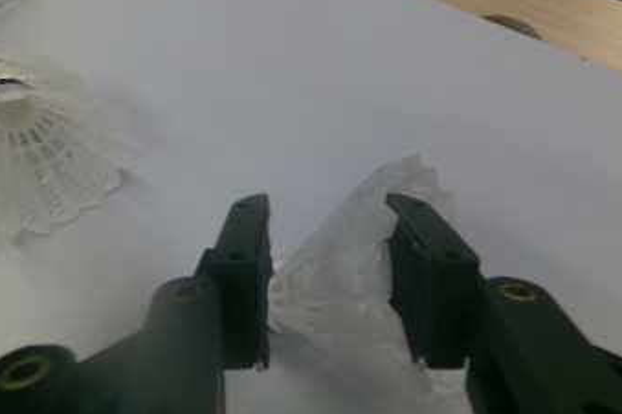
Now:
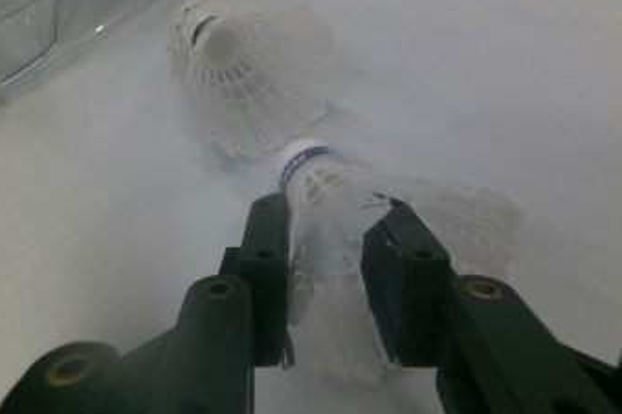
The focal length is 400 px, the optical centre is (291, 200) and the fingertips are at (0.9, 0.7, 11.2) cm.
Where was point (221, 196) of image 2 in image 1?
[9, 275]
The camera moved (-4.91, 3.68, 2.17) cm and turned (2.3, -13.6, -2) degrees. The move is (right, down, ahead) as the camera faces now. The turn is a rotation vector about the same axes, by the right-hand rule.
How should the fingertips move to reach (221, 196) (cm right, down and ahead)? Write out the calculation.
Match in image 1: (9, 275)
Lens distortion: small
Corrected for the turn = (9, 275) rotated by (-2.3, 13.6, 2) degrees = (129, 274)
Disparity in x = 129 - 221 = -92 px
Pixels from centre = 129 - 291 = -162 px
Depth = (focal length × move right - pixels from centre × move ahead) / disparity = (400 × (-4.91) - (-162) × 2.17) / (-92) = (-1964 - (-351.54)) / (-92) = -1612.46 / (-92) = 17.5 cm
Right of the camera = (x - centre x) × depth / focal length = (221 - 291) × 17.5 / 400 = -3.1 cm
Down from the camera = (y - centre y) × depth / focal length = (196 - 200) × 17.5 / 400 = -0.2 cm
From the fingertips = (right, down, depth) - fingertips = (-3.1, -0.2, 17.5) - (0.9, 0.7, 11.2) = (-4.0, -0.9, 6.3) cm
Would the fingertips close on that exact spot? no
